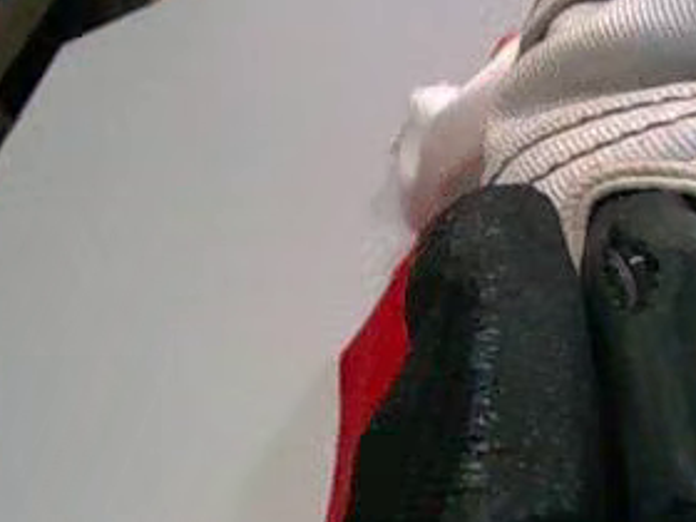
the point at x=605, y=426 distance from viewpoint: 6.7 cm
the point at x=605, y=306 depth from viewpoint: 7.6 cm
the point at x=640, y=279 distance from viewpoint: 7.5 cm
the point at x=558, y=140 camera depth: 10.6 cm
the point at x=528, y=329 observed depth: 6.8 cm
